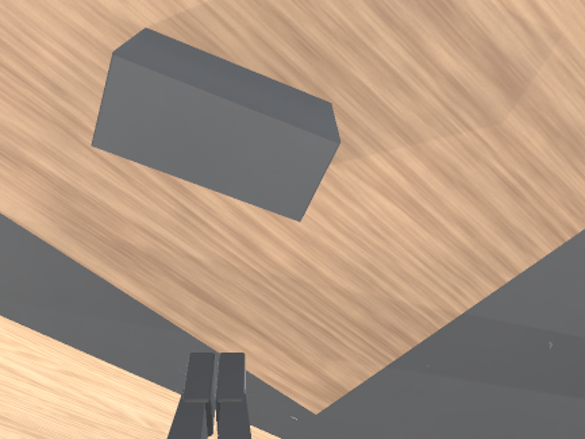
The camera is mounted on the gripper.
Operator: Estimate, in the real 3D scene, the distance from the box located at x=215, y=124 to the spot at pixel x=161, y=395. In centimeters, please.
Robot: About 161.0 cm
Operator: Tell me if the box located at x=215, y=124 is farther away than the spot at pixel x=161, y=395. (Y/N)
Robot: N
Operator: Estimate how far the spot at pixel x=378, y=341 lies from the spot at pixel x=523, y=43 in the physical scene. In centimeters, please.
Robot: About 19.0 cm
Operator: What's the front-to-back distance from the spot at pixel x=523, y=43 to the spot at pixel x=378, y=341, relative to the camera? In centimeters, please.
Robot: About 9.2 cm
